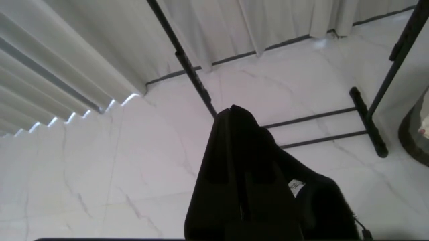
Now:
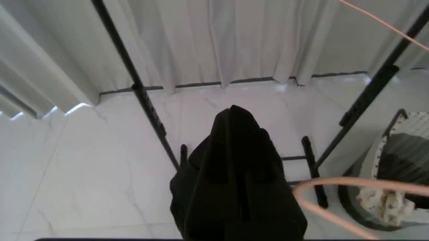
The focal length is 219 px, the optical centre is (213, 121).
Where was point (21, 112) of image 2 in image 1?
[89, 110]
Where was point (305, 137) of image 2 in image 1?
[354, 88]
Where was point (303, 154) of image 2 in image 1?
[353, 105]
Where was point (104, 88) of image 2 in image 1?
[149, 78]
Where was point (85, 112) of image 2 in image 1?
[137, 101]
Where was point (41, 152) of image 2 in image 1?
[109, 140]
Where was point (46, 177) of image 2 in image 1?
[117, 160]
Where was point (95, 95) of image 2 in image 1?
[142, 85]
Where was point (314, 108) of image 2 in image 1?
[360, 57]
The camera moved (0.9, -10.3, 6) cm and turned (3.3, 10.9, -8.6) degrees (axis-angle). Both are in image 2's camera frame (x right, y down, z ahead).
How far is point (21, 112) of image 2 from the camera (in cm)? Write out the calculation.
In image 1: (89, 110)
Lens distortion: small
With the camera's turn undone = (89, 110) rotated by (-3.3, -10.9, 8.6) degrees = (30, 98)
Disparity in y = 98 - 112 = -14 px
Pixels from centre = 98 - 121 = -23 px
Depth = (focal length * move down - pixels from centre * move ahead) / disparity = (219 * (-10.3) - (-23) * 6) / (-14) = (-2255.7 - (-138)) / (-14) = -2117.7 / (-14) = 151.3 cm
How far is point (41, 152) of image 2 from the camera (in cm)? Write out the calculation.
In image 1: (109, 140)
Lens distortion: small
With the camera's turn undone = (109, 140) rotated by (-3.3, -10.9, 8.6) degrees = (49, 135)
Disparity in y = 135 - 152 = -17 px
Pixels from centre = 135 - 121 = 14 px
Depth = (focal length * move down - pixels from centre * move ahead) / disparity = (219 * (-10.3) - 14 * 6) / (-17) = (-2255.7 - 84) / (-17) = -2339.7 / (-17) = 137.6 cm
